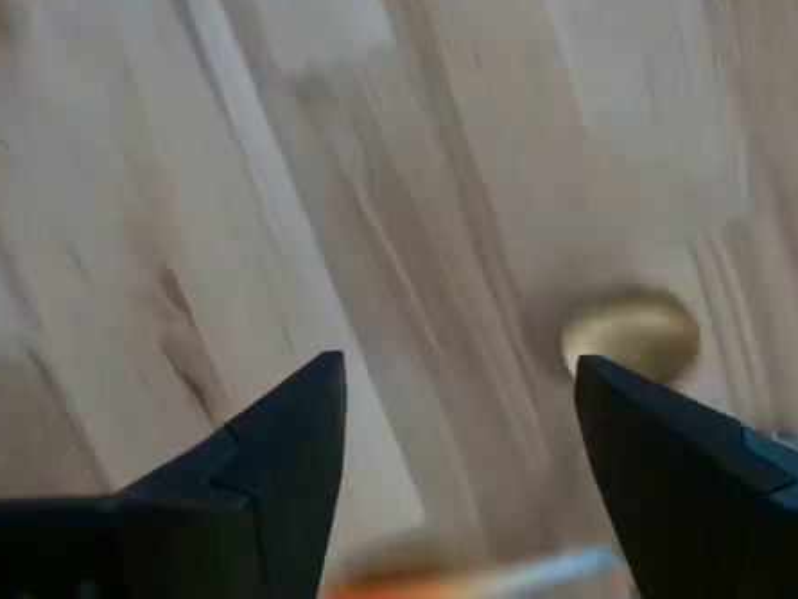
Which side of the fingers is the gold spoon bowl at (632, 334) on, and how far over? For the gold spoon bowl at (632, 334): 2.2 inches right.
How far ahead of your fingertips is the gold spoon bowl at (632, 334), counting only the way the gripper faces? Looks like 2.6 inches.
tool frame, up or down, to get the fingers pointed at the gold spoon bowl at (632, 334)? For pointing at the gold spoon bowl at (632, 334), the required vertical shift in the gripper's frame is down.
